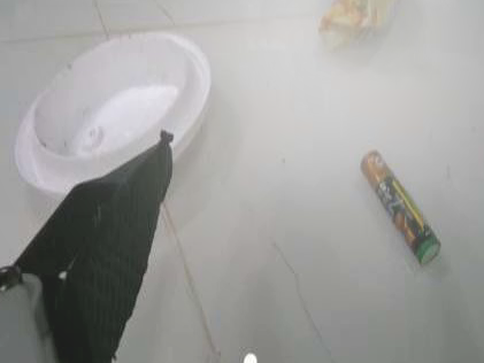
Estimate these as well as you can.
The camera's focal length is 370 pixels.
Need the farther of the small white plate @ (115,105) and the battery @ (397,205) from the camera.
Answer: the small white plate
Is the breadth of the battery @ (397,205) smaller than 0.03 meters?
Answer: yes
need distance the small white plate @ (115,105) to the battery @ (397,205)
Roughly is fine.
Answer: roughly 0.18 meters
